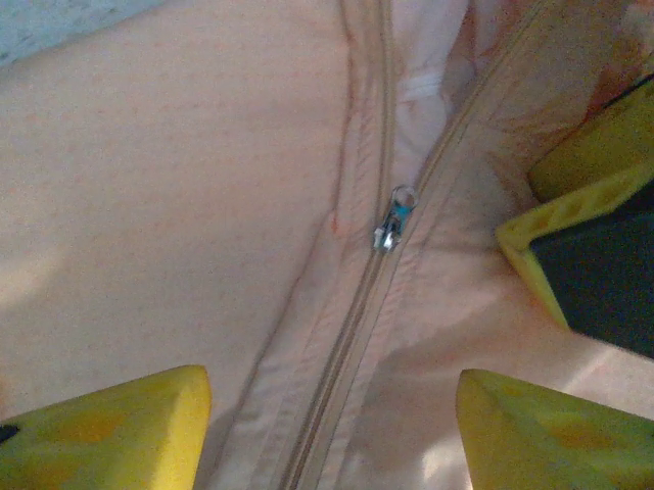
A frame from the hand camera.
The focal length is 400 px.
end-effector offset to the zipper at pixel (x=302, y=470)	Left by 0.9 cm, down by 5.0 cm, forward by 1.3 cm.
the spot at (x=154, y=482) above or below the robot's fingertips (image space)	Below.
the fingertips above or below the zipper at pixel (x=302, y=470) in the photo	Above.
